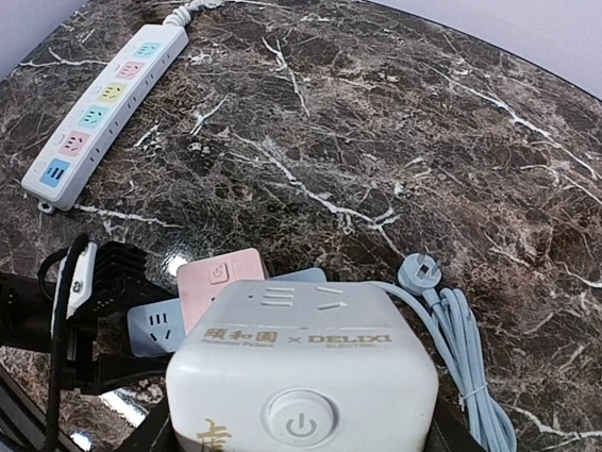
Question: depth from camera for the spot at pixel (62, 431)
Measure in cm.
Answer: About 26.0 centimeters.

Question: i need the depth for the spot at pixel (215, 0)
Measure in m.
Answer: About 0.507 meters.

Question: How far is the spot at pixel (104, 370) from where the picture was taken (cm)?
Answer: About 21.5 centimeters.

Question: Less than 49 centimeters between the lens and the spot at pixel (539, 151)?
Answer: Yes.

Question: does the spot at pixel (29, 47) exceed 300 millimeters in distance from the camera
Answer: Yes.

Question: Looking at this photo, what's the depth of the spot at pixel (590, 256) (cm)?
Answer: About 31.8 centimeters.

